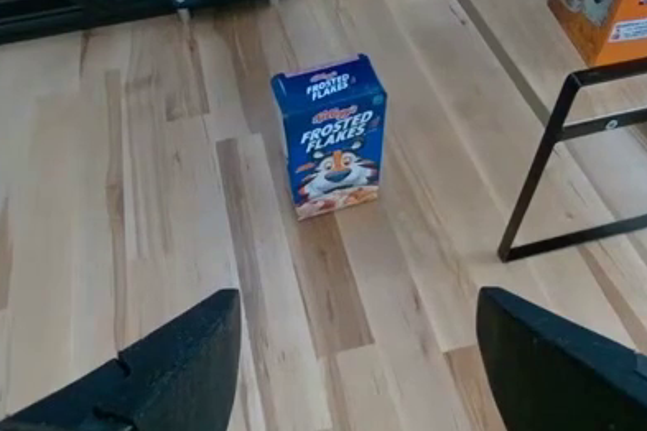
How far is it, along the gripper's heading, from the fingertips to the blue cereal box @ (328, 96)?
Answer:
The blue cereal box @ (328, 96) lies ahead of the gripper tips, along the gripper axis, by 27.0 cm.
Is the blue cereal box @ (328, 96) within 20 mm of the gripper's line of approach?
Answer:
Yes
